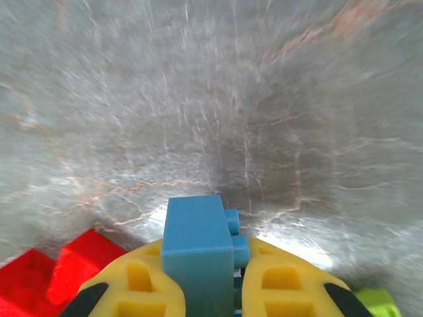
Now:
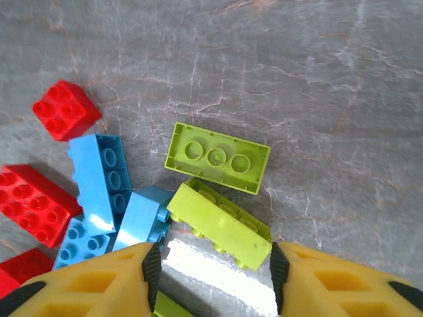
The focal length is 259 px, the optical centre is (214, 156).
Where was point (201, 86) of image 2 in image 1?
[265, 185]
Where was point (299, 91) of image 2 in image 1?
out of view
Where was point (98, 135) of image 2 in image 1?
hidden
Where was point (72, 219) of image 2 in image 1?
out of view
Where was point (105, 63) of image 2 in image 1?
[110, 167]
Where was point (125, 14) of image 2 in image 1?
[117, 89]
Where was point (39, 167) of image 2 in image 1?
hidden
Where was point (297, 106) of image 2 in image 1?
out of view
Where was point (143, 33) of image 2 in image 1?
[153, 114]
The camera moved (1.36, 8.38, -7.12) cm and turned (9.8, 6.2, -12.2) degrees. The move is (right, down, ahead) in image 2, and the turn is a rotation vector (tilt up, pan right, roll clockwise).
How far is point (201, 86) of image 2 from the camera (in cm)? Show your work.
In image 1: (265, 185)
Lens distortion: small
Without the rotation = (265, 185) rotated by (-9.8, -6.2, 12.2) degrees = (226, 238)
Parallax in y = 238 − 86 = 152 px
Pixels from centre = 238 − 156 = 82 px
Depth = (focal length × move down − pixels from centre × move ahead) ÷ parallax = (259 × 8.38 − 82 × (-7.12)) ÷ 152 = (2170.42 − (-583.84)) ÷ 152 = 2754.26 ÷ 152 = 18.1 cm
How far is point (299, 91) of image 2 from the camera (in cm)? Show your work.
In image 1: out of view, so can't triangulate
Depth ≈ 17.1 cm
